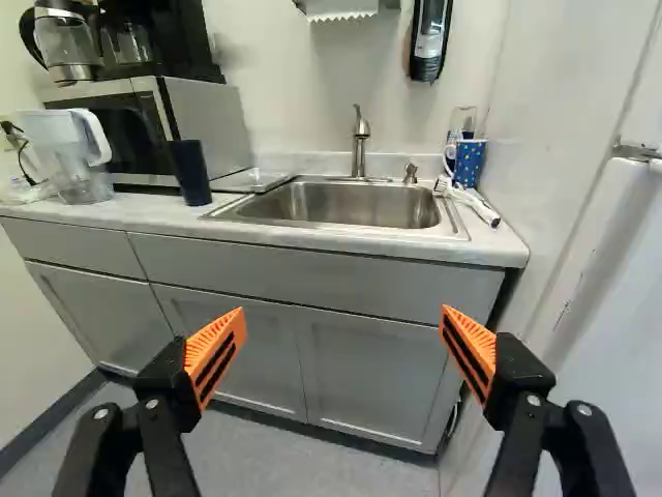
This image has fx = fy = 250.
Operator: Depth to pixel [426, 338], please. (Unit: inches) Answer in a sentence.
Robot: From the viewpoint of this photo, pixel [426, 338] is 22.9 in away.
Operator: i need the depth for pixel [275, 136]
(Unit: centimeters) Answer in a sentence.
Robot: Pixel [275, 136] lies at roughly 105.4 cm from the camera.
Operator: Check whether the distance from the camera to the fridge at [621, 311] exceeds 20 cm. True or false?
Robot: true
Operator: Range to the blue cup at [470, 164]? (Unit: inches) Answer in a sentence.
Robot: The z-distance from the camera to the blue cup at [470, 164] is 30.6 in.
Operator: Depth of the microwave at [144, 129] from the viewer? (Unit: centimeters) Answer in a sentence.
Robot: The camera sees the microwave at [144, 129] at a depth of 72.8 cm.
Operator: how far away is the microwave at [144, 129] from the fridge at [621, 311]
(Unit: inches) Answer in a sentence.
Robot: As the crow flies, the fridge at [621, 311] to the microwave at [144, 129] is 44.3 in.
